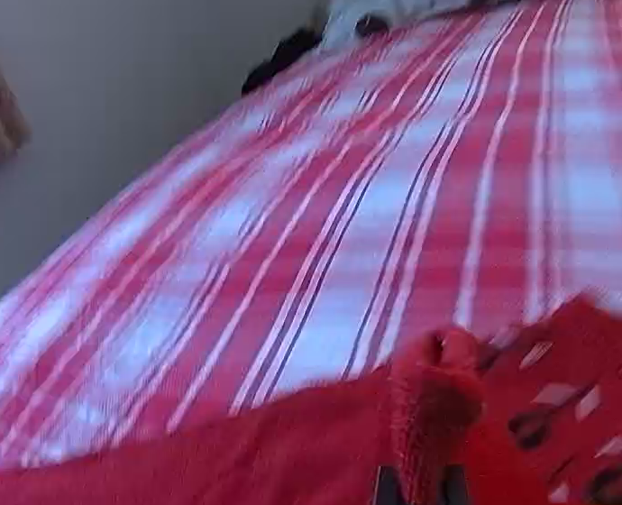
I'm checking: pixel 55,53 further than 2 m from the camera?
No
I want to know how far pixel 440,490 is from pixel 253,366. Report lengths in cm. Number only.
24.5
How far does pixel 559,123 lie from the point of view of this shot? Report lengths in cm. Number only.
48.9
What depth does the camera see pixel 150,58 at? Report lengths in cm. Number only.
175.8
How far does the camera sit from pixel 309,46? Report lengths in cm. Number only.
174.6
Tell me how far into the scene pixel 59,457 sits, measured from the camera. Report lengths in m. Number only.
0.329
